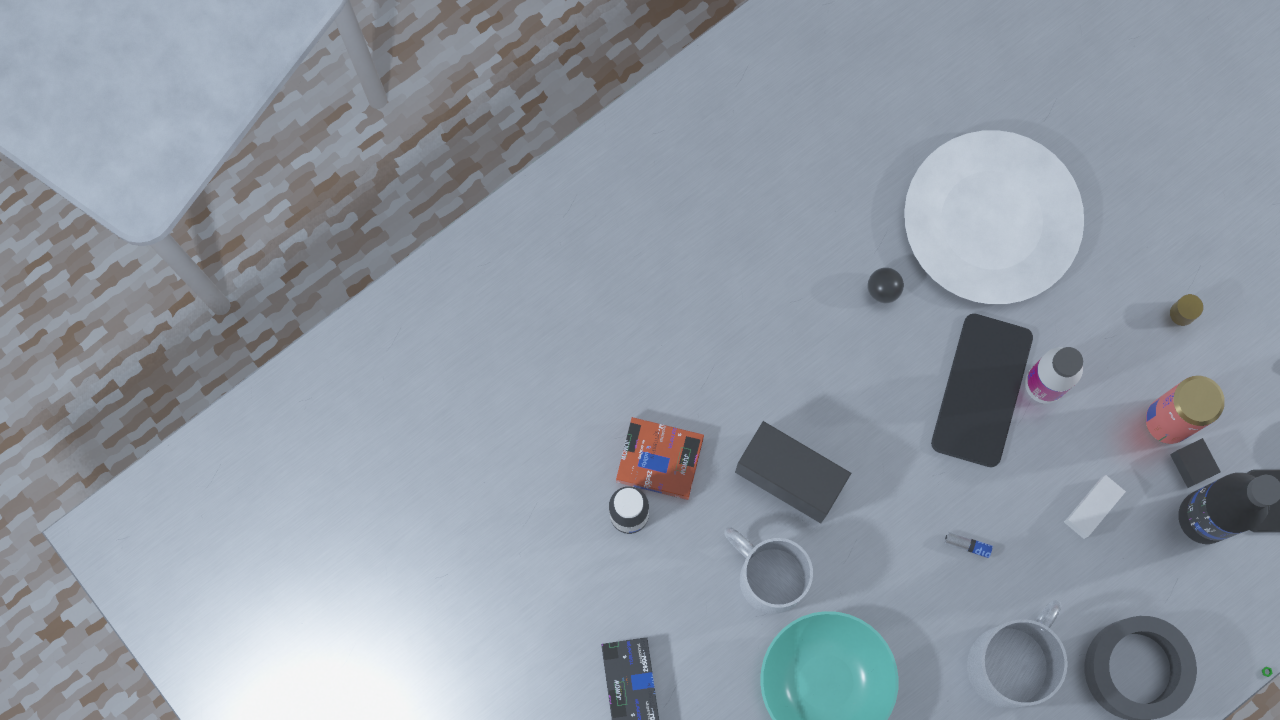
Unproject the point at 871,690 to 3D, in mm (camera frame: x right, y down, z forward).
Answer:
(247, 353, 2263)

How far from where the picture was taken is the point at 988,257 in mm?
2361

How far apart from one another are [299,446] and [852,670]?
649 mm

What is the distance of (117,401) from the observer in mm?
3035

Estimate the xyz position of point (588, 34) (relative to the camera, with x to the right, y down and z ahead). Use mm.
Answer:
(-76, -482, 3137)

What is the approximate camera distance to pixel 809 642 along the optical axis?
2.27 m

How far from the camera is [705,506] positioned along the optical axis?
231.3cm

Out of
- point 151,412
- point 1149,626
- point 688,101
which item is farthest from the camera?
point 151,412

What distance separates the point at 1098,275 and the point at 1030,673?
448 mm

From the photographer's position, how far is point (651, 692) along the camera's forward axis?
88.19 inches

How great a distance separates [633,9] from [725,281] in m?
0.90

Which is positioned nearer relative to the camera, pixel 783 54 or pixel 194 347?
pixel 783 54

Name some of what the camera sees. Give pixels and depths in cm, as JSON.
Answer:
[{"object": "mug", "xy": [772, 572], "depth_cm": 229.5}, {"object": "bottle", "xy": [1227, 507], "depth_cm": 215.1}]

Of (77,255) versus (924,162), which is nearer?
(924,162)

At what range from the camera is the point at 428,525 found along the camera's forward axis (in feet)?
7.58

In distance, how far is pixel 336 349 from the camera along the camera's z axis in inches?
92.40

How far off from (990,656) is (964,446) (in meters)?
0.23

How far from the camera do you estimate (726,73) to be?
2.41 metres
